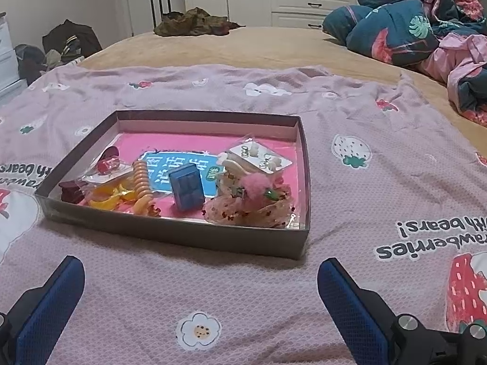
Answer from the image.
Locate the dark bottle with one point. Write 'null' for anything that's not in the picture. null
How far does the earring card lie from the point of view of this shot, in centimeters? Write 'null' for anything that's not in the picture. 31.4
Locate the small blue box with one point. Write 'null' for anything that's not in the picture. <186, 186>
